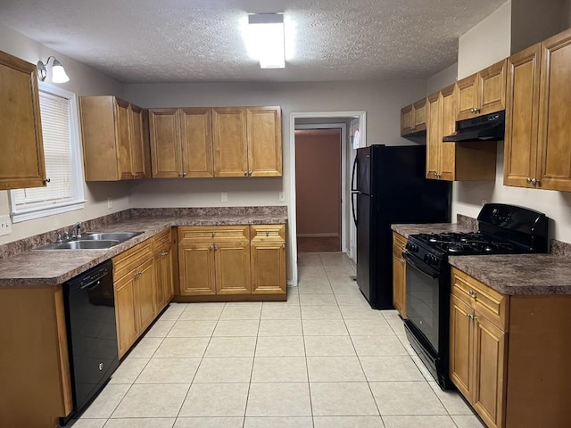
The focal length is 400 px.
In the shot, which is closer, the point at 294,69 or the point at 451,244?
the point at 451,244

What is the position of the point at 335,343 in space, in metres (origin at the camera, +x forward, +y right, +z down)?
(3.38, 0.43, 1.09)

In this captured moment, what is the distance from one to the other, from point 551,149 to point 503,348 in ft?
3.46

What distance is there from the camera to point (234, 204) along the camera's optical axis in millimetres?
4957

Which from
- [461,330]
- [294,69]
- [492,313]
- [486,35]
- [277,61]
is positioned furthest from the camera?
[294,69]

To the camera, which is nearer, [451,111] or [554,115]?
[554,115]

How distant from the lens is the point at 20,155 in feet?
7.84

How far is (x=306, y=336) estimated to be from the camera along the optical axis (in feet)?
11.6

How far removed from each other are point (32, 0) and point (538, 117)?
2.98m

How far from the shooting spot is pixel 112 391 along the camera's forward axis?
2.70m

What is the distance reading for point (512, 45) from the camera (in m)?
2.58

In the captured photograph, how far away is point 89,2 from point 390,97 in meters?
3.46

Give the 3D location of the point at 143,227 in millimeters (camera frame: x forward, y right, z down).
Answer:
(3918, -1393, 135)

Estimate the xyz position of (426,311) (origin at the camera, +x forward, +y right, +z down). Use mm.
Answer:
(2877, 1016, 702)

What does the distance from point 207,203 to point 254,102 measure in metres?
1.36

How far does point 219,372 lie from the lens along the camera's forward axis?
2928mm

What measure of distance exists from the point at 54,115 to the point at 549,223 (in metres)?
3.85

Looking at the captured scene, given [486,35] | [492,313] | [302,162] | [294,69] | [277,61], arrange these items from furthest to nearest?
[302,162] > [294,69] > [277,61] > [486,35] > [492,313]

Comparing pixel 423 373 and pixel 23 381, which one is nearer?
pixel 23 381

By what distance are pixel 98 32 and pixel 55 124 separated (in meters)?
0.94

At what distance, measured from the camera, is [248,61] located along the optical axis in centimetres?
384

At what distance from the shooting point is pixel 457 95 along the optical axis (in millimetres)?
3156

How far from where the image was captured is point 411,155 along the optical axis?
3.93 m
